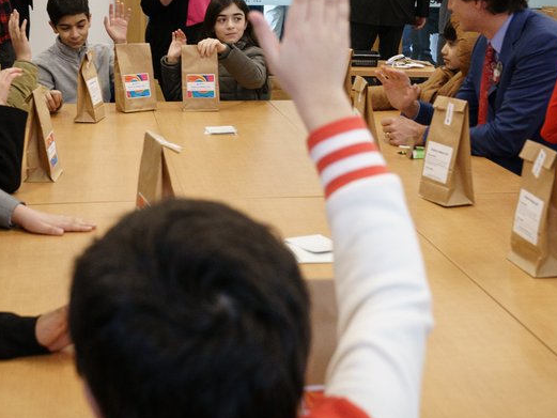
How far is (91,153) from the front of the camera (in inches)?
113

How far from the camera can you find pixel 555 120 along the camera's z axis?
284 centimetres

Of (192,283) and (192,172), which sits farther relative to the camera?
(192,172)

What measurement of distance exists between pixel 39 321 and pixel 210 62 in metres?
2.23

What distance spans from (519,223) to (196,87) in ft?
6.22

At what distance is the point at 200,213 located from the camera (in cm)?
70

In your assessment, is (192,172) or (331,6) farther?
(192,172)

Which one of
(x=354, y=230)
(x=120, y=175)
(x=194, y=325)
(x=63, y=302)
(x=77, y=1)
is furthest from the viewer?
(x=77, y=1)

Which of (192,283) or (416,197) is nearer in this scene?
(192,283)

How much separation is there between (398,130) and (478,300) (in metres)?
1.26

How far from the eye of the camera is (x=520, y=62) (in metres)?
3.00

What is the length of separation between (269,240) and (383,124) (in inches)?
91.9

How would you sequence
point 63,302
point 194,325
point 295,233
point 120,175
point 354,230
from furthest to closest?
point 120,175 → point 295,233 → point 63,302 → point 354,230 → point 194,325

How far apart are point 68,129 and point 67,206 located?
0.96m

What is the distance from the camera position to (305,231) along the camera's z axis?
2092mm

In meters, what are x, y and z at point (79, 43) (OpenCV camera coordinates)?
(-0.80, -0.67, 3.69)

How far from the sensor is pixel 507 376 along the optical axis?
1455mm

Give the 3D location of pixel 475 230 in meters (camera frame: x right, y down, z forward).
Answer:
(0.45, 0.05, 2.16)

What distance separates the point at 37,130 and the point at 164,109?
1168 mm

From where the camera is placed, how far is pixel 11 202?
2.09m

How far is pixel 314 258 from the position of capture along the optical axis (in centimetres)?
187

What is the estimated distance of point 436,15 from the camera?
7065 millimetres

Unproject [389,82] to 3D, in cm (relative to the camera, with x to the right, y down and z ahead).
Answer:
(37, -42, 310)
